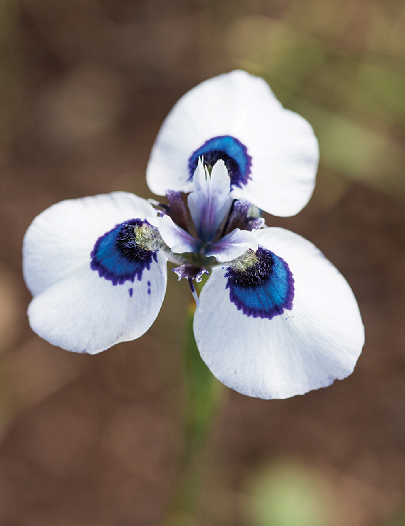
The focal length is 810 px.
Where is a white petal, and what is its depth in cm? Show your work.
Location: (247, 126)
Edge pixels: (165, 119), (317, 165)
Apparent size = sqrt((317 - 165)^2 + (165 - 119)^2) = 159 px
Physical size ≈ 2.6 cm
Distance = focal length * physical size / apparent size = 810 * 2.6 / 159 = 13.2 cm
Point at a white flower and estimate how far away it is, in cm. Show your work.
Location: (218, 234)
Edge pixels: (28, 229), (342, 276)
Apparent size = sqrt((342 - 28)^2 + (276 - 229)^2) = 317 px
Physical size ≈ 4.7 cm
Distance = focal length * physical size / apparent size = 810 * 4.7 / 317 = 12.0 cm
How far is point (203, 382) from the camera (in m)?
0.135
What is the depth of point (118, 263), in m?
0.121
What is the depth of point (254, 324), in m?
0.118
